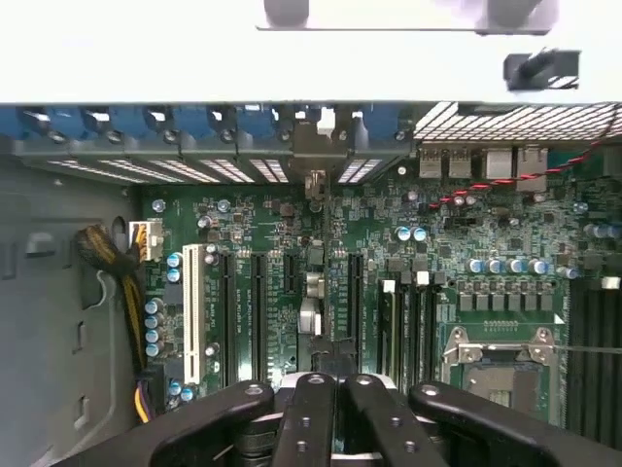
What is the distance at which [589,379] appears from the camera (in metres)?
0.248

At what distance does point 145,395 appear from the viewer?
221mm

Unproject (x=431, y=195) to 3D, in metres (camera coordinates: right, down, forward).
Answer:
(0.077, -0.027, 0.243)

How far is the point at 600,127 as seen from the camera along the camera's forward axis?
0.172 metres

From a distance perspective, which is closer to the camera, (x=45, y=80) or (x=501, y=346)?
(x=45, y=80)

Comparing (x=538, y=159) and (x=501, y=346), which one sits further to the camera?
(x=501, y=346)

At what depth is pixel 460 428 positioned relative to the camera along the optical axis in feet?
0.315

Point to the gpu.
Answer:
(313, 297)

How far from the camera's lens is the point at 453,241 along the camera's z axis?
245 mm

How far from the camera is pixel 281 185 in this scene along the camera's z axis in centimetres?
24.5

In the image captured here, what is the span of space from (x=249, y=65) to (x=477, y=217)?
0.645 ft

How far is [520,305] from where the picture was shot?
0.244 meters

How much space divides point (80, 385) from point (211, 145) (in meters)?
0.145

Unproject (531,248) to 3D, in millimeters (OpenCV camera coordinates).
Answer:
(143, 7, 245)

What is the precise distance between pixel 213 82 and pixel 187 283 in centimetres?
16.4

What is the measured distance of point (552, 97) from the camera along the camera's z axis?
96 mm

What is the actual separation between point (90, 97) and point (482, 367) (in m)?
0.254

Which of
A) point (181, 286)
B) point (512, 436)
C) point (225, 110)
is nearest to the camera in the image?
point (512, 436)
